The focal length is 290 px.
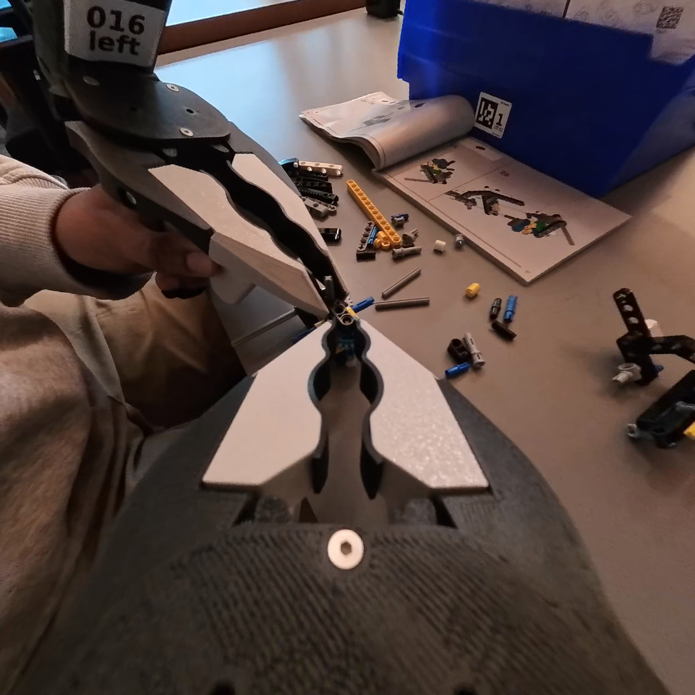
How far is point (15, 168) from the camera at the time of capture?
0.203 metres

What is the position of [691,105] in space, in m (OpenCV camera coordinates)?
(0.258, -0.181, 0.219)

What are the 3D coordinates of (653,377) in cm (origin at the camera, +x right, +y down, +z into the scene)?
(17.5, 1.7, 16.6)

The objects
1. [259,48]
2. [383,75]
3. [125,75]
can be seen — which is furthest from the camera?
[259,48]

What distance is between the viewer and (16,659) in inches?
6.01

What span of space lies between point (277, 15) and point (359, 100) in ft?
1.558

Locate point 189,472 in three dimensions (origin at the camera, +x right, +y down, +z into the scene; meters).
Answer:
(-0.036, 0.028, 0.066)

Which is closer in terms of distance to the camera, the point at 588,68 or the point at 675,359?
the point at 675,359

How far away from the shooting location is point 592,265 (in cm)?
22.2

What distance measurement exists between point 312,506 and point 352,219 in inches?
9.18

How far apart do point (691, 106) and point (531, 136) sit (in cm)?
10.4

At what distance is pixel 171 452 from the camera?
7.0 cm

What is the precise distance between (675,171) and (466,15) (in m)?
0.247

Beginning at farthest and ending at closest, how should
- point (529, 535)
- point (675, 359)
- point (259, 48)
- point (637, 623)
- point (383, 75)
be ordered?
1. point (259, 48)
2. point (383, 75)
3. point (675, 359)
4. point (637, 623)
5. point (529, 535)

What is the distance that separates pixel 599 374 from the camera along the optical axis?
0.176 meters

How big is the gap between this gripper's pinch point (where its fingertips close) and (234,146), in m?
0.122

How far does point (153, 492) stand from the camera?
0.204ft

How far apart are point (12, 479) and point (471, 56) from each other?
48.0cm

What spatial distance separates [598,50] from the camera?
0.680 feet

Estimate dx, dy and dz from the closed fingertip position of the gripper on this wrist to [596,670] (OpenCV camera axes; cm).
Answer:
(3.3, 5.7, -11.4)

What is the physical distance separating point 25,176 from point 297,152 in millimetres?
242

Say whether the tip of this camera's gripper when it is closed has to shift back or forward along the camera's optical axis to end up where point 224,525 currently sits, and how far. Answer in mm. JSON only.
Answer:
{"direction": "back", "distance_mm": 96}

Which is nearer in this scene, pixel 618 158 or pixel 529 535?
pixel 529 535

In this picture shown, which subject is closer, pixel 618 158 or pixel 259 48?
pixel 618 158

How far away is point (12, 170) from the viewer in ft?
0.658

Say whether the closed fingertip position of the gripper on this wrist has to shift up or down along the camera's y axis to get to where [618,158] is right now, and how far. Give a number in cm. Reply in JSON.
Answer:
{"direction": "up", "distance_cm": 13.6}

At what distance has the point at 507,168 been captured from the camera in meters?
0.292
